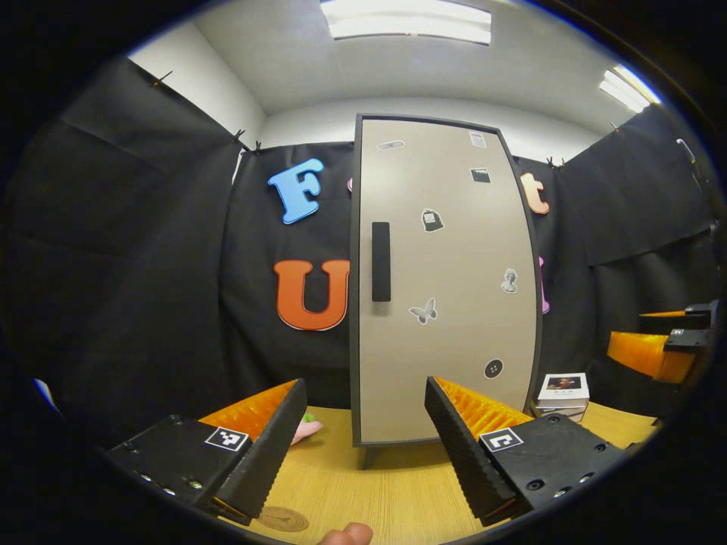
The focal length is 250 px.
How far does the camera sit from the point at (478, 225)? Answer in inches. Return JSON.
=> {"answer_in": 17.2}
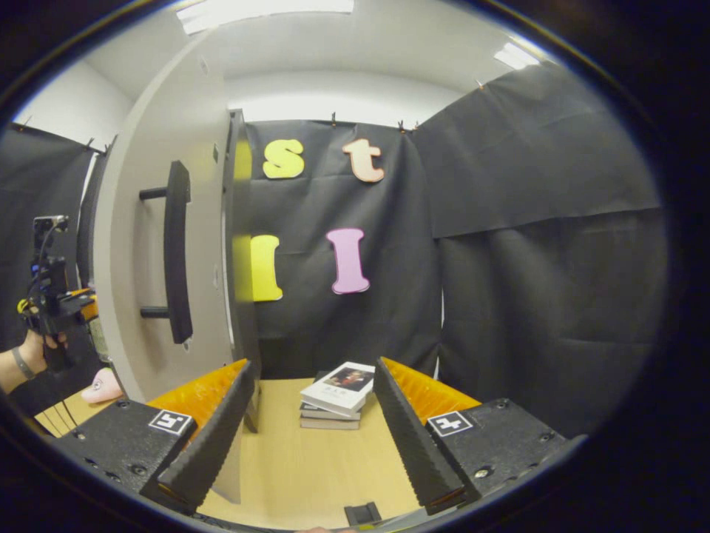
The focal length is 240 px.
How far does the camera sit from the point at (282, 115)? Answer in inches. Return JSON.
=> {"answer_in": 37.7}
